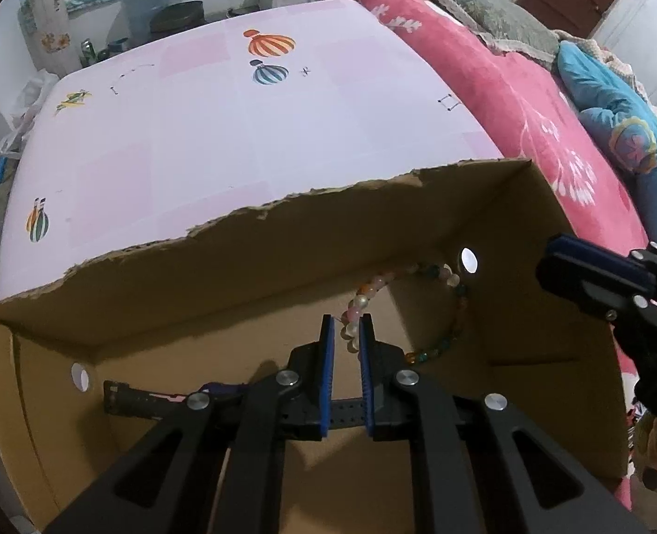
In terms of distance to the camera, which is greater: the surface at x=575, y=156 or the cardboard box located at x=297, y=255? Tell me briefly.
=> The surface at x=575, y=156 is the more distant one.
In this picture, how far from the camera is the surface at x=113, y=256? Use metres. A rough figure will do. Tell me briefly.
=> 0.08 metres.
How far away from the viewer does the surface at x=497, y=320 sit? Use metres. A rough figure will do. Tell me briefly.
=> Looks like 0.17 metres.
